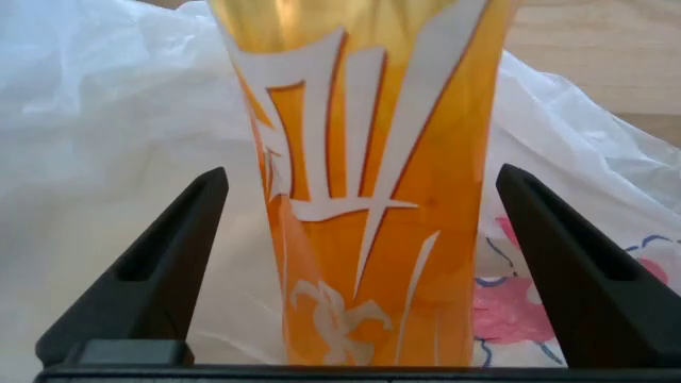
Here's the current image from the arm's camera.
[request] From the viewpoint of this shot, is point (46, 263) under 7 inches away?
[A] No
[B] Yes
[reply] [B] Yes
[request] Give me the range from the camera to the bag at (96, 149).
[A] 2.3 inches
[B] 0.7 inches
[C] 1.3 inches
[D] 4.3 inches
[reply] [D] 4.3 inches
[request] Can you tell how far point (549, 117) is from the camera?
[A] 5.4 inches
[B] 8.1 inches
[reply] [A] 5.4 inches
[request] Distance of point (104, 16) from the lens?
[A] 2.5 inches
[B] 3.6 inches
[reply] [B] 3.6 inches
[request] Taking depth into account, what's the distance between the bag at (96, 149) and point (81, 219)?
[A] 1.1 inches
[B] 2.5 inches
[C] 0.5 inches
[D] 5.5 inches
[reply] [A] 1.1 inches
